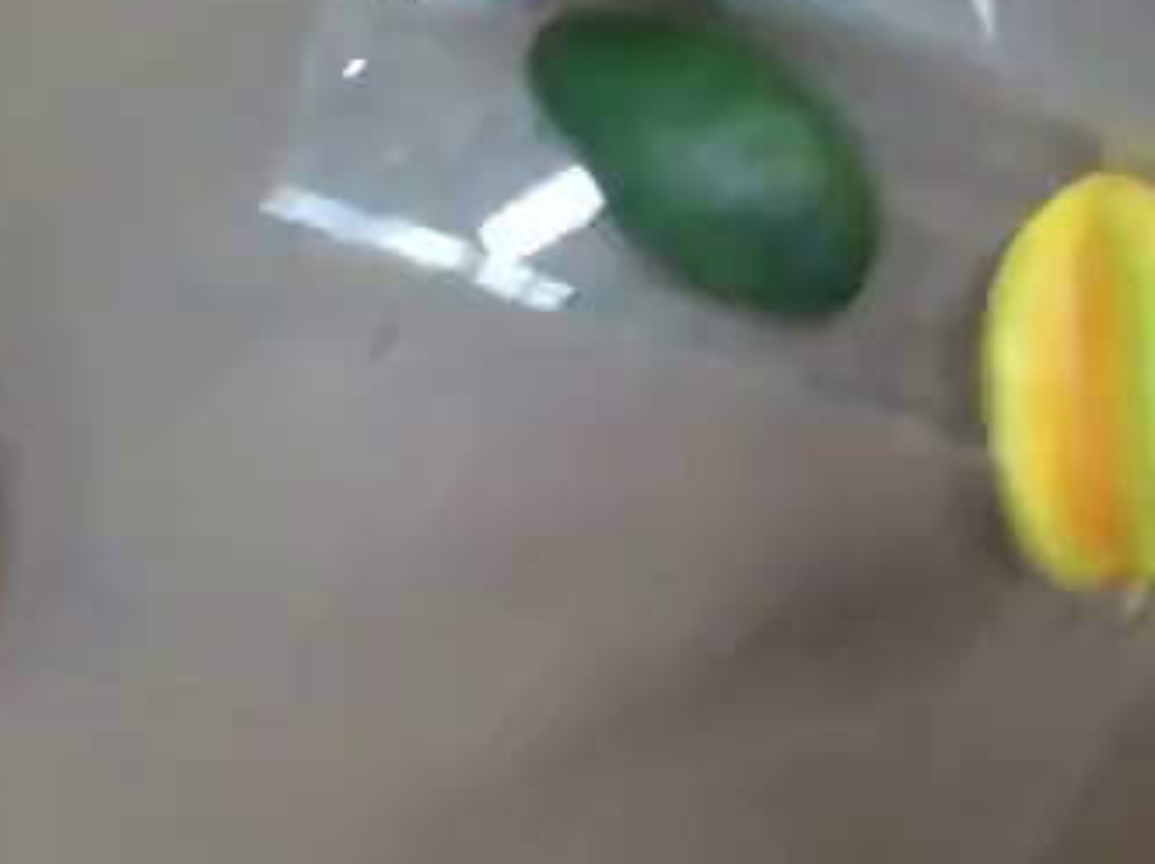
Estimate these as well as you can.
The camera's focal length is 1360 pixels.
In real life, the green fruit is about 100mm long.
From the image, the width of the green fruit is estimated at 56mm.
